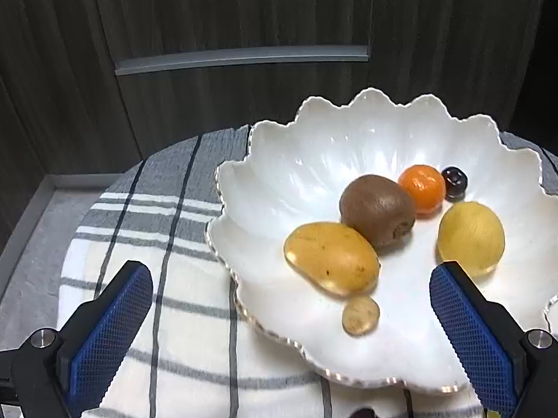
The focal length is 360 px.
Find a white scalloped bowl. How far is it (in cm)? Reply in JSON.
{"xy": [296, 169], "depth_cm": 33.1}
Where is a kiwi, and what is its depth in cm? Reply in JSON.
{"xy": [377, 206], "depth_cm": 26.3}
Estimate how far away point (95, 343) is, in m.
0.068
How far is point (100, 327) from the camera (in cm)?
7.2
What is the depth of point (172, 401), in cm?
19.7
